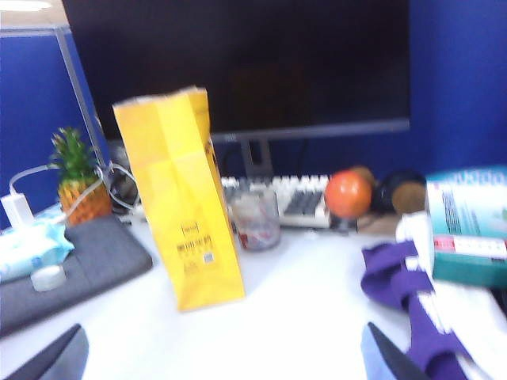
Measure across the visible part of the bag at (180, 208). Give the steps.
Actual size ≈ 28.3 cm
Endpoints: (159, 96), (200, 307)
Size in pixels = √((200 - 159)² + (307 - 96)²) = 215 px
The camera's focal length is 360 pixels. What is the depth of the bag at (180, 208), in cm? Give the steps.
Depth = focal length × actual size / size in pixels = 360 × 28.3 / 215 = 47.4 cm
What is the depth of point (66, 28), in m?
0.958
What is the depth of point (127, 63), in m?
0.697
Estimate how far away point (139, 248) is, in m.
0.644
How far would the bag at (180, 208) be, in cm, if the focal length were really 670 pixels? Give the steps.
Depth = focal length × actual size / size in pixels = 670 × 28.3 / 215 = 88.2 cm
